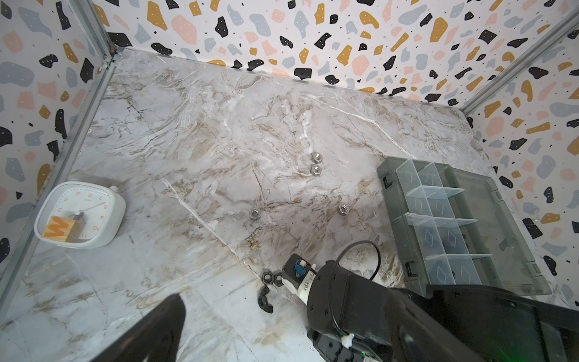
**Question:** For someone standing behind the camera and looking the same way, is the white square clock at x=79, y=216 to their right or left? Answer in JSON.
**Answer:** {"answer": "left"}

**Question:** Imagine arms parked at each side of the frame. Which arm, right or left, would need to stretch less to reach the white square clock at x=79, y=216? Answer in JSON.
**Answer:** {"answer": "left"}

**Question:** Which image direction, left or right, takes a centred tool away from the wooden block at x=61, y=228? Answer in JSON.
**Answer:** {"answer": "right"}

